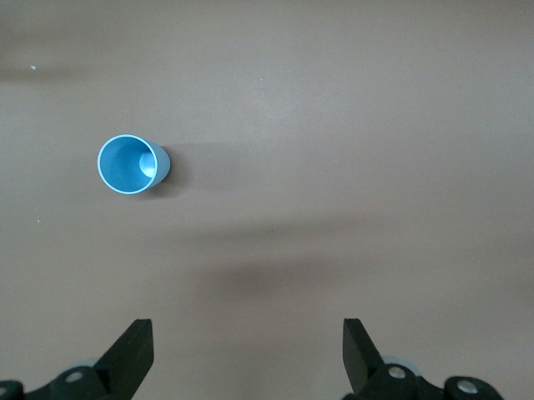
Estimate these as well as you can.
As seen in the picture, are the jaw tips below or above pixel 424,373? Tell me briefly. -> The jaw tips appear above pixel 424,373 in the picture.
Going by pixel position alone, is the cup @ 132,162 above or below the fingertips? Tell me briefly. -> The cup @ 132,162 appears above the fingertips in the camera image.
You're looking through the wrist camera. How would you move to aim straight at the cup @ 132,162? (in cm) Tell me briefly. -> Shift it 20.7 cm left and 9.6 cm up.
